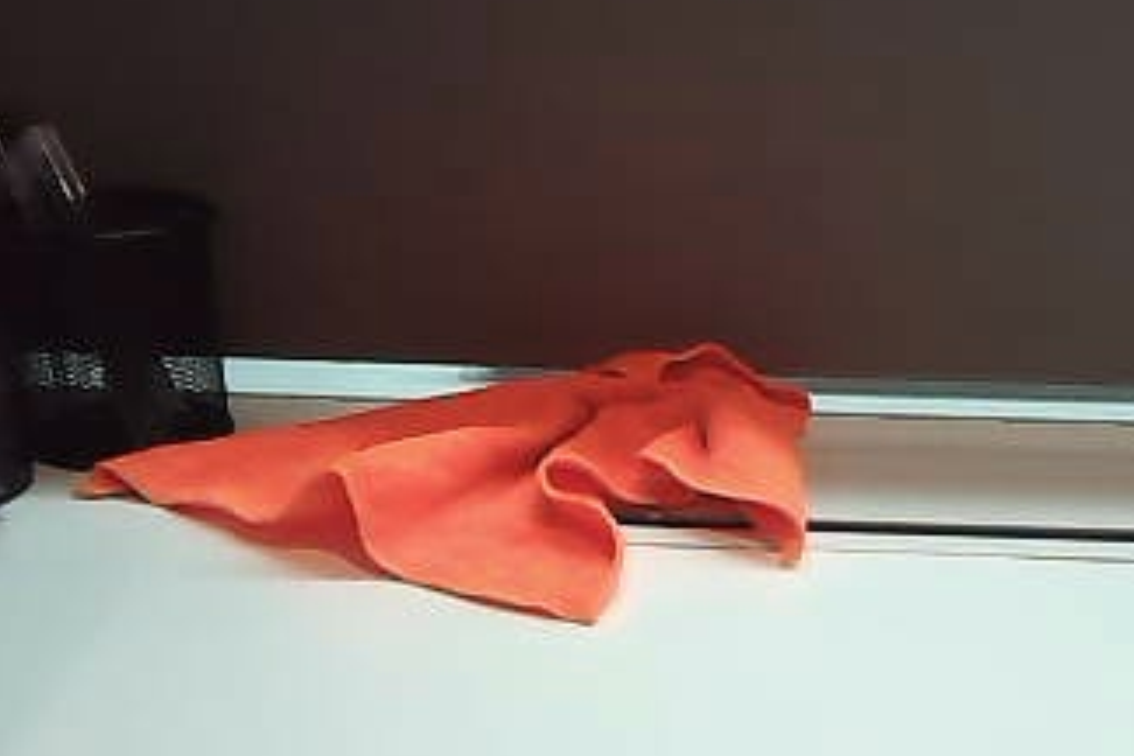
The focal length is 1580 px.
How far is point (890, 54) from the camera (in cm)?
65.9
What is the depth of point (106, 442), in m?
0.66
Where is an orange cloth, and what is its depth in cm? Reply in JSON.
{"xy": [474, 495], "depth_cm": 61.0}
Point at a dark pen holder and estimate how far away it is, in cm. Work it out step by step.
Position in the image: (110, 285)
Edge pixels: (96, 192), (143, 446)
Apparent span = sqrt((143 - 96)^2 + (446 - 192)^2) = 258 px
Physical span ≈ 10.9 cm
Distance = focal length * physical span / apparent span = 1580 * 10.9 / 258 = 66.8 cm
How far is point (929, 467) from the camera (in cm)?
68.8
